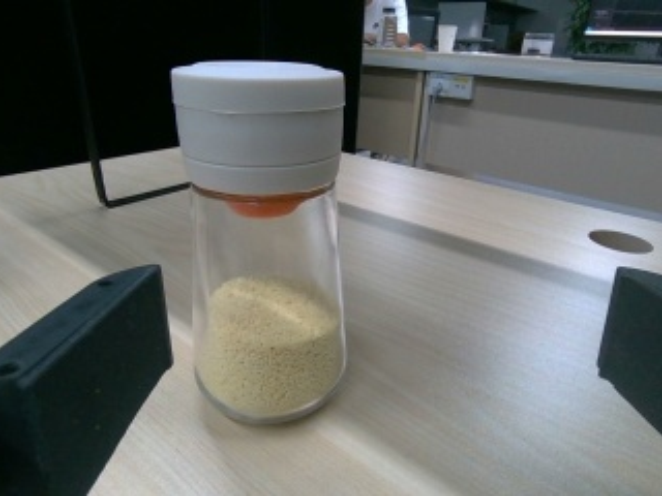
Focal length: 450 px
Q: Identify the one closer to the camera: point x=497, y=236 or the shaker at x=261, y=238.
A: The shaker at x=261, y=238
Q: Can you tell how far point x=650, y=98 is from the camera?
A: 1.306 meters
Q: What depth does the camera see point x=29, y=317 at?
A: 0.252 meters
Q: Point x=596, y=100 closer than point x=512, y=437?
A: No
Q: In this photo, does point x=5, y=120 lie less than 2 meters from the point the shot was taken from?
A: Yes
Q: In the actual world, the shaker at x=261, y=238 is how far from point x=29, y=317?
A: 0.185 meters
